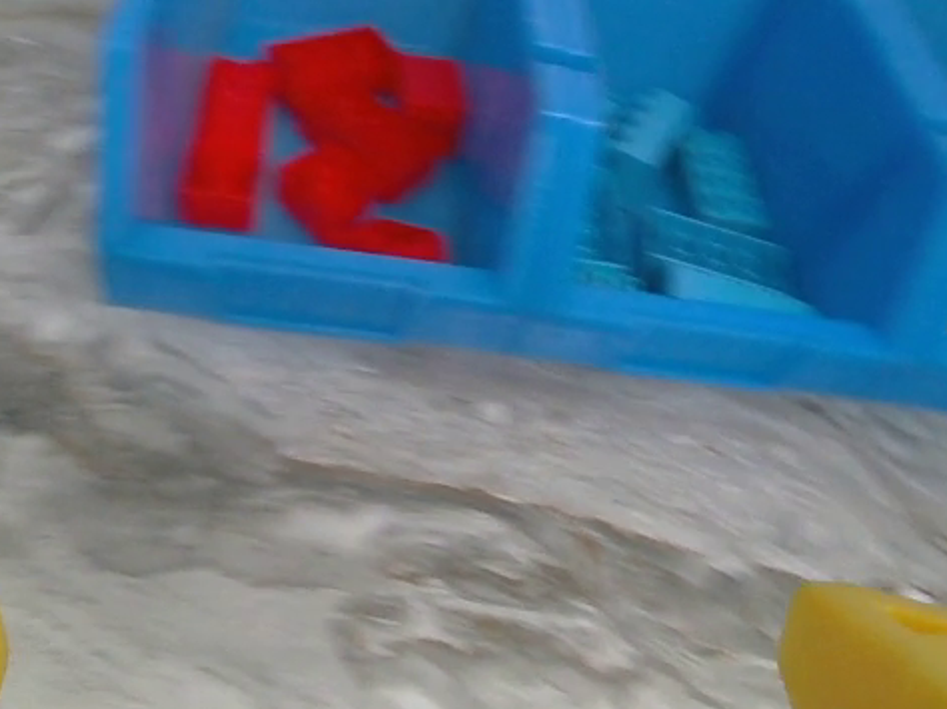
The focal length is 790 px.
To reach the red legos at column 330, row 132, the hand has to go left.
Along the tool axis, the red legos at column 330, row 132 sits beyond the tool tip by 30 centimeters.
